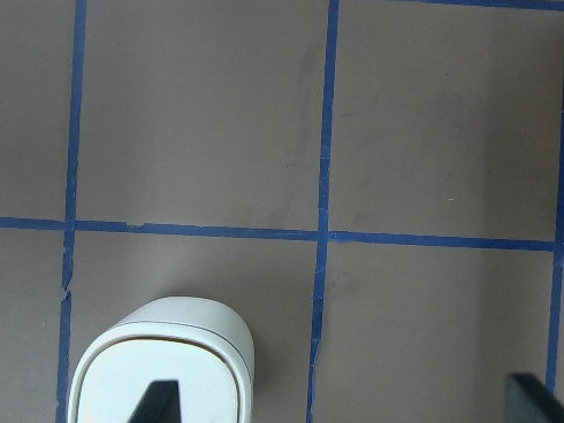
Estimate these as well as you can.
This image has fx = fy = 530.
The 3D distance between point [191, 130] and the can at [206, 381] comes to 24 cm.
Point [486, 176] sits 52 cm from the camera.
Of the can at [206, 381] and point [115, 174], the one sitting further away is point [115, 174].
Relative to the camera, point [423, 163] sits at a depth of 52 cm.
